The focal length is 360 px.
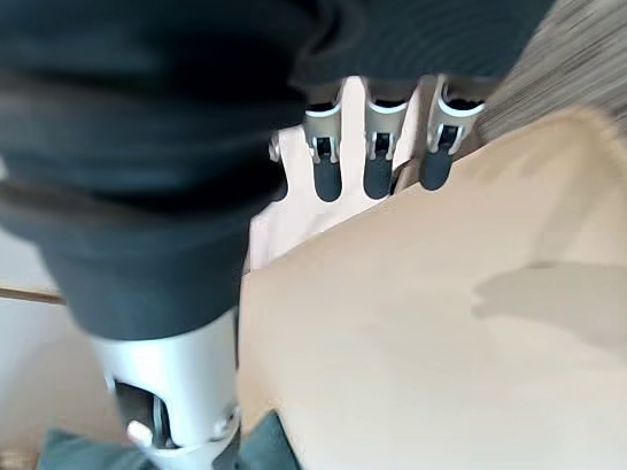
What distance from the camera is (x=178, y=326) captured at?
6.0cm

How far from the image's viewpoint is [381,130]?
158 mm

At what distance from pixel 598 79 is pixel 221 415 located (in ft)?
2.547

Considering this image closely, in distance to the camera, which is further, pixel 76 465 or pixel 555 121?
pixel 76 465

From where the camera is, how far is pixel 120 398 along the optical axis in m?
0.073

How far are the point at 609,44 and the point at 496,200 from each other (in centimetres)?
61.2

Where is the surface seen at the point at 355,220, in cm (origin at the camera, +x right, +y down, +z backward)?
(3.6, -1.2, -31.5)

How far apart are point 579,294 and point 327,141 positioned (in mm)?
146

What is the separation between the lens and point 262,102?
54 millimetres

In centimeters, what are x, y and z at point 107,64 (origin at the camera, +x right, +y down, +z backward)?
(-2.2, -1.8, -4.1)

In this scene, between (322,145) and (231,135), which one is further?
(322,145)

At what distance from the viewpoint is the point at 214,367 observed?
7.2 cm

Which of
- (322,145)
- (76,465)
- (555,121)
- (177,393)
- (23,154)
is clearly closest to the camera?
(23,154)

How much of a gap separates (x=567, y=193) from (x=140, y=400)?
0.215 m

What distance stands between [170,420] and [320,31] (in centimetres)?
8.0

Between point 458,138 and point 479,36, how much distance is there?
0.092 m

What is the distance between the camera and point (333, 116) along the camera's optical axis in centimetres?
14.7

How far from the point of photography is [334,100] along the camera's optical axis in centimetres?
13.9

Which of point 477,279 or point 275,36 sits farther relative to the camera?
point 477,279

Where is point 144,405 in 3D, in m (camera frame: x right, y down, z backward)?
(-0.034, 0.035, -0.070)

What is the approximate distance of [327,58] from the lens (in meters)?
0.065

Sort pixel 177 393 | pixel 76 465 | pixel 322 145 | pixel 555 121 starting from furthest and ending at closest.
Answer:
pixel 76 465 > pixel 555 121 > pixel 322 145 > pixel 177 393

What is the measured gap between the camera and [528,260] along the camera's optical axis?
20.2 cm
